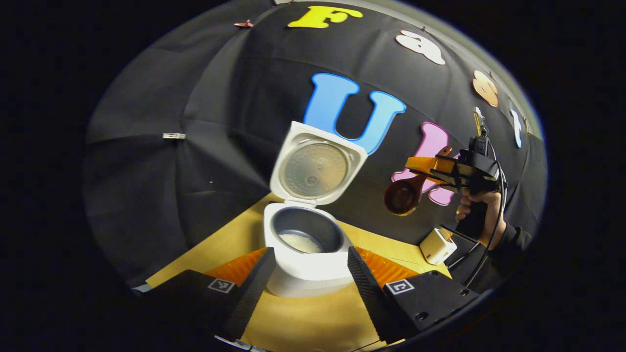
Of point (315, 273) and point (442, 223), the one in front from the camera's view is point (315, 273).
The camera sees point (255, 161) at a depth of sixty-five centimetres.
The distance between the lens and point (203, 156) is fifty-four centimetres.
Of the two, point (251, 209) and point (362, 149), the farther is point (251, 209).
The camera is separated from point (430, 238) by sixty-five centimetres.
Point (442, 223) lies at a distance from point (430, 238) of about twelve centimetres.
distance from point (251, 209) to point (255, 161) is roughly twenty-three centimetres
